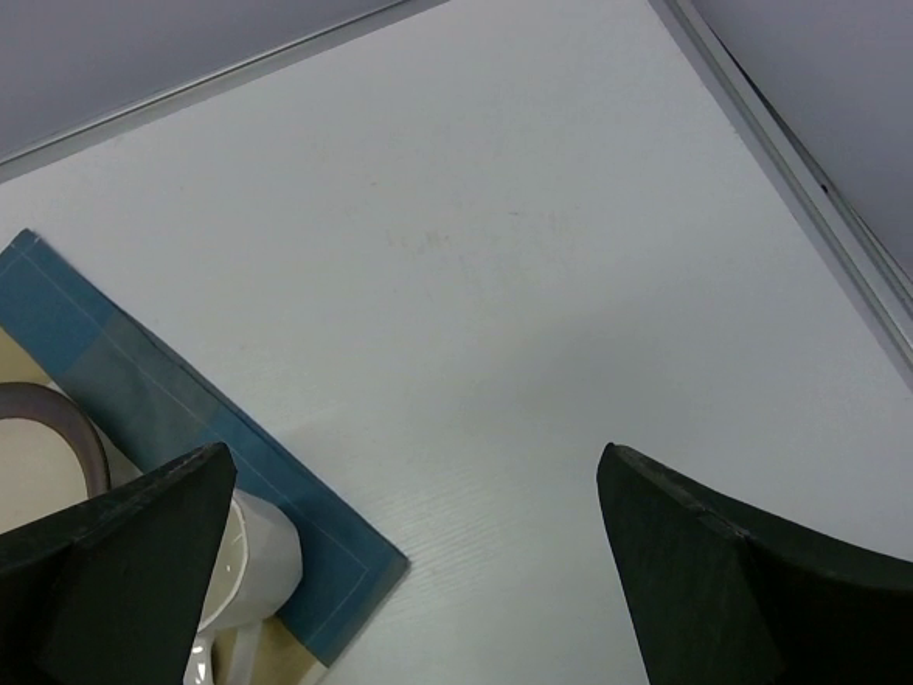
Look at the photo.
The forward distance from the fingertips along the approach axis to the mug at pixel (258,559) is 5cm.
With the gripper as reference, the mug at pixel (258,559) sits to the left.
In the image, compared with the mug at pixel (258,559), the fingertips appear higher.
